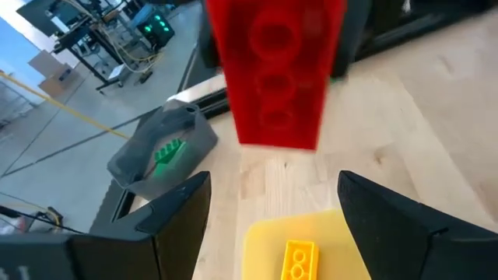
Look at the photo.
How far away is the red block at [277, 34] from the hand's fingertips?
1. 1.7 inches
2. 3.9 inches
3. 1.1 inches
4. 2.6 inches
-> 4
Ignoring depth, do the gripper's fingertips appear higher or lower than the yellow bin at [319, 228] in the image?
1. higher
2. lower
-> 1
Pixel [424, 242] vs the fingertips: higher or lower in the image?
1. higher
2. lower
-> 2
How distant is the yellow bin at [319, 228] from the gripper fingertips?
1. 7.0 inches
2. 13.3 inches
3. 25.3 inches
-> 1
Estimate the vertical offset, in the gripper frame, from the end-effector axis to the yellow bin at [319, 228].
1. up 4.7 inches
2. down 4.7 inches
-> 2
